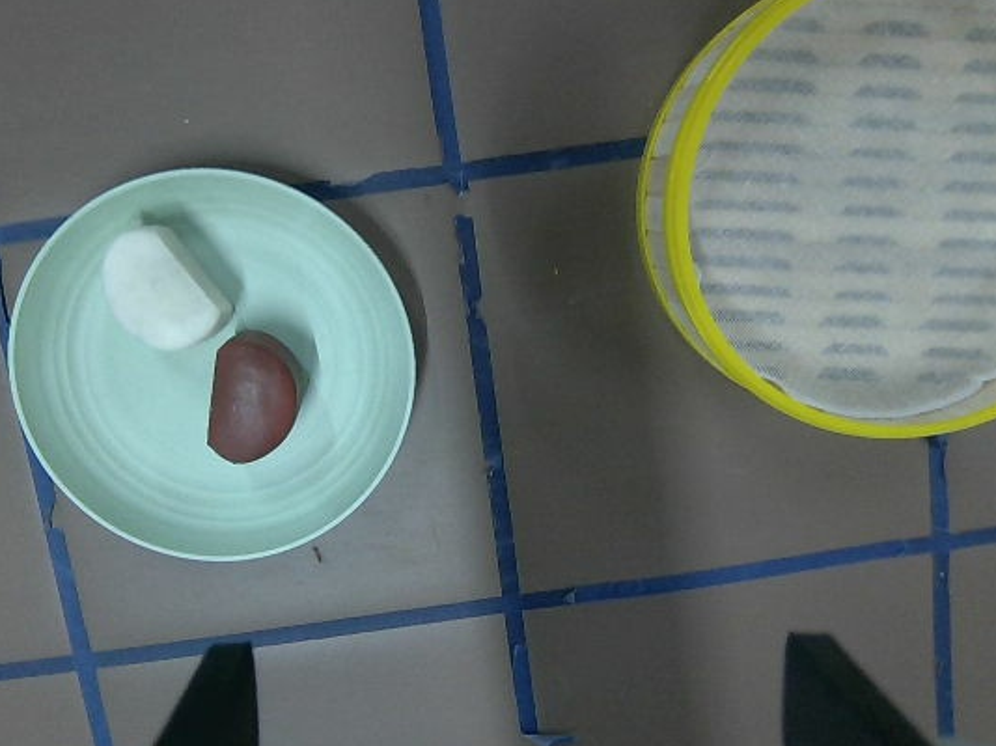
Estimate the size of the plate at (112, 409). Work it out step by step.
Real span: about 19.9 cm
Edges: (68, 221), (355, 508)
Span in the image = sqrt((355 - 68)^2 + (508 - 221)^2) = 406 px
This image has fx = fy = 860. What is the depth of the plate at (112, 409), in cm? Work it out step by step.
Distance = focal length * real span / span in the image = 860 * 19.9 / 406 = 42.2 cm
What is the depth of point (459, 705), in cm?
49.6
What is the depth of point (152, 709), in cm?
49.2
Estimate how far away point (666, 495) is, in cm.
47.5
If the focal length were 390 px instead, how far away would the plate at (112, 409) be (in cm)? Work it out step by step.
Distance = focal length * real span / span in the image = 390 * 19.9 / 406 = 19.1 cm
